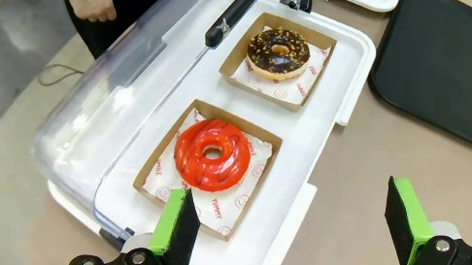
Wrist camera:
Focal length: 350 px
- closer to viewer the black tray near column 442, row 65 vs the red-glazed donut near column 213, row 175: red-glazed donut
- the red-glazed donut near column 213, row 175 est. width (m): 0.091
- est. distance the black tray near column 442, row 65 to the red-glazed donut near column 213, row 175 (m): 0.439
